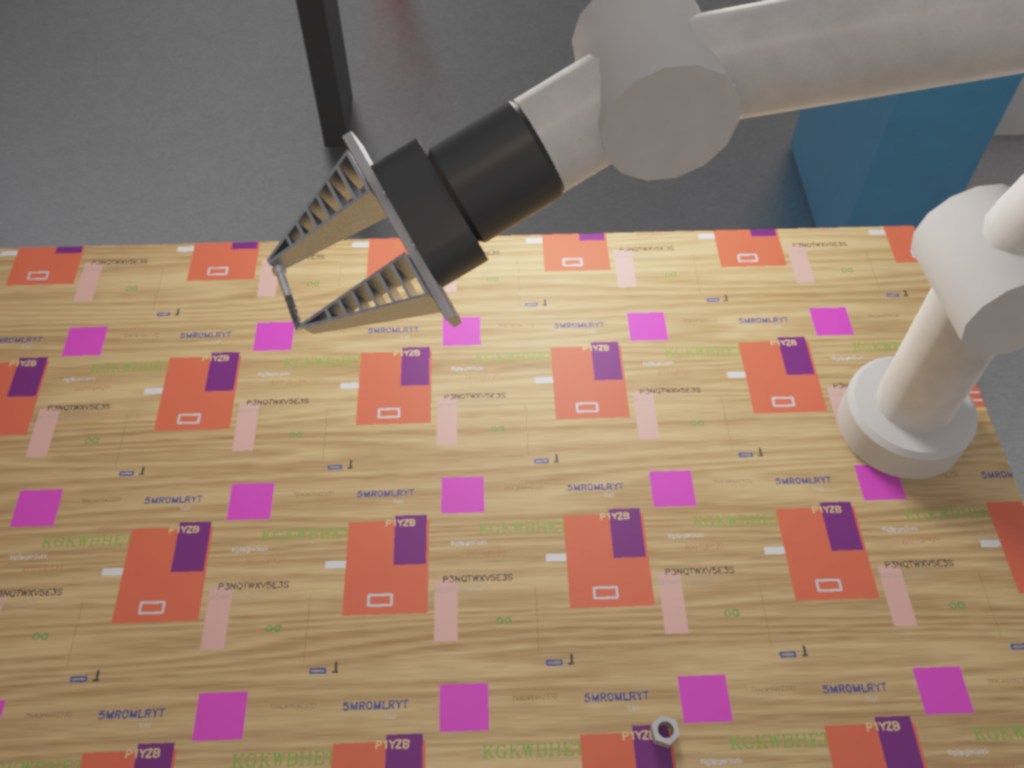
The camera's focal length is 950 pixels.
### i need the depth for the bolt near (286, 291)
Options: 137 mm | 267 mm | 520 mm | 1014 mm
520 mm

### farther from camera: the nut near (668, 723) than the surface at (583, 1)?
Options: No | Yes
No

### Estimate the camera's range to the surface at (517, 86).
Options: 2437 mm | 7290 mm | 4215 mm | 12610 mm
2437 mm

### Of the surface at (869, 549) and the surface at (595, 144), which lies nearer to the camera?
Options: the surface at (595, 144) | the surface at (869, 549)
the surface at (595, 144)

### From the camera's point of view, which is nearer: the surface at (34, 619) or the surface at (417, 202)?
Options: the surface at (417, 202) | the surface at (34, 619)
the surface at (417, 202)

